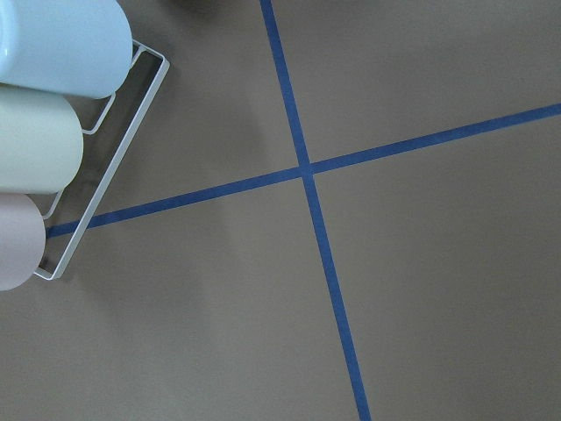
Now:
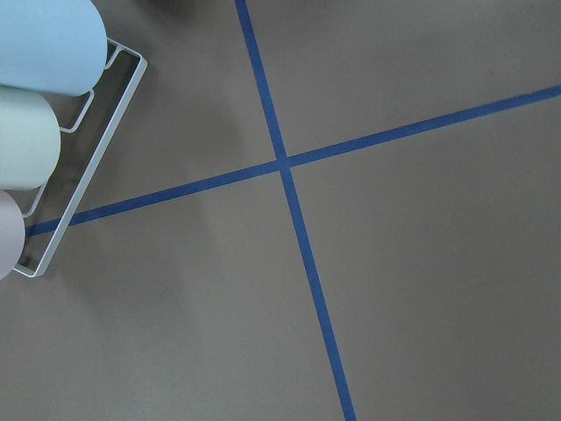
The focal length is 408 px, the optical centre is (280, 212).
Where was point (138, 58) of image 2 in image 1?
[160, 59]
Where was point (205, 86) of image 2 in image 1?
[228, 89]
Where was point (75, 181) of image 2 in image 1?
[95, 182]
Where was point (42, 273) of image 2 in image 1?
[59, 275]
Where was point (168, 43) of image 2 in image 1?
[191, 44]
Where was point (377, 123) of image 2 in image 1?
[404, 130]
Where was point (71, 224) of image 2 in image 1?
[89, 227]
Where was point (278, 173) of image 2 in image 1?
[300, 179]
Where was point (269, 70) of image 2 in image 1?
[294, 74]
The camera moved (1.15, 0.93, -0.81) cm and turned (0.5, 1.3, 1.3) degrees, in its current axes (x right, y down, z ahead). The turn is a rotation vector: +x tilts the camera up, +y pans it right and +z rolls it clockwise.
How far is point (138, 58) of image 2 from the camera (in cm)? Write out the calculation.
In image 1: (160, 59)
Lens distortion: small
Corrected for the turn = (160, 59) rotated by (-0.5, -1.3, -1.3) degrees = (147, 65)
Disparity in x = 147 − 138 = 9 px, too small to triangulate
Depth by eye ≈ 38.1 cm
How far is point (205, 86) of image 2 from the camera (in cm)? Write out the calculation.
In image 1: (228, 89)
Lens distortion: small
Corrected for the turn = (228, 89) rotated by (-0.5, -1.3, -1.3) degrees = (216, 94)
Disparity in x = 216 − 205 = 11 px
Pixels from centre = 216 − 280 = -64 px
Depth = (focal length × move right − pixels from centre × move ahead) ÷ disparity = (408 × 1.15 − (-64) × (-0.81)) ÷ 11 = (469.2 − 51.84) ÷ 11 = 417.36 ÷ 11 = 37.9 cm
